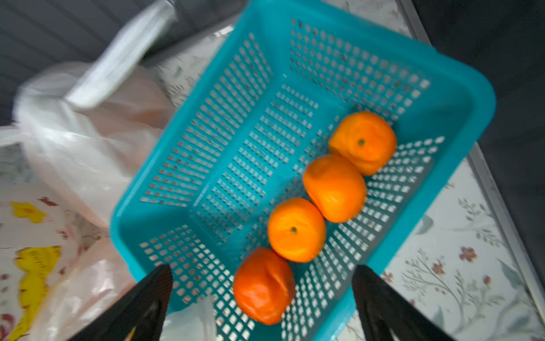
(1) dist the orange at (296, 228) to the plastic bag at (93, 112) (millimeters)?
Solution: 274 mm.
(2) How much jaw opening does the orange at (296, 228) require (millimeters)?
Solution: 70 mm.
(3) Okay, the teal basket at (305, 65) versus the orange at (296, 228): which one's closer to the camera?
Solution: The orange.
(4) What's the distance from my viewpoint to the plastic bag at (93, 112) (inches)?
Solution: 9.0 in.
